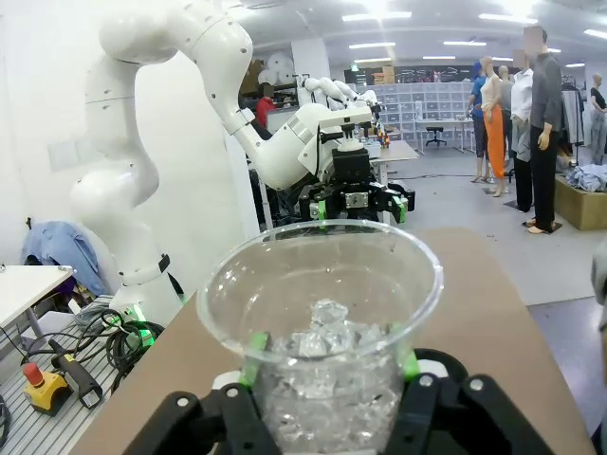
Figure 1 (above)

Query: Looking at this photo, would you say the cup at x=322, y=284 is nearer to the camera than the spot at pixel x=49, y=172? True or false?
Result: true
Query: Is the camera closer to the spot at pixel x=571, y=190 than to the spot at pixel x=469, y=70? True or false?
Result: true
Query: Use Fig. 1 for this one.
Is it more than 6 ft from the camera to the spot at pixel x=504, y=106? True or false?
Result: true
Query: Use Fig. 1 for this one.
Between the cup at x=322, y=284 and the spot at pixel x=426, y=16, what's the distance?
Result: around 17 ft
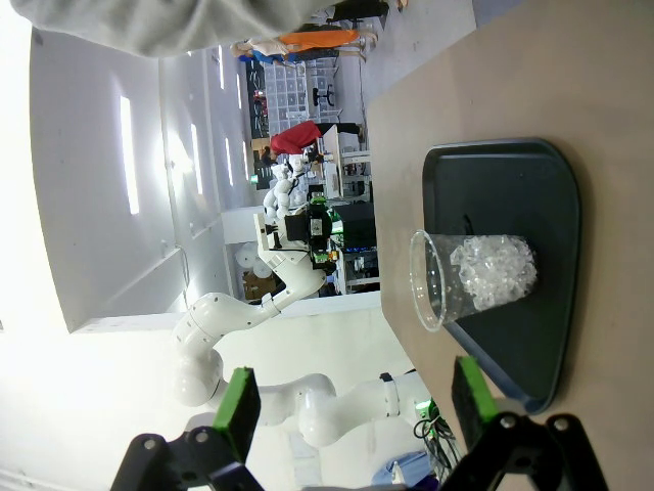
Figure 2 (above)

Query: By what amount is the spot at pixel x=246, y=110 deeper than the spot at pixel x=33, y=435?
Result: around 15 ft
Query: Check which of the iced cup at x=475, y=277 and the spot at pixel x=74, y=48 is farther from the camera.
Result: the spot at pixel x=74, y=48
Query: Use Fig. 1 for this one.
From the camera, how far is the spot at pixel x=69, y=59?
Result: around 5 ft
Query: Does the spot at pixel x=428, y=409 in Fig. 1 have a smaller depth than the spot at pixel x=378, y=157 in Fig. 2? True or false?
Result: true
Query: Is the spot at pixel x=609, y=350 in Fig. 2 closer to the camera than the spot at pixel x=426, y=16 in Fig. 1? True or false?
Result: true
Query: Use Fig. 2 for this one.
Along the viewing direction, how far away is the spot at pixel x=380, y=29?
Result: around 11 ft
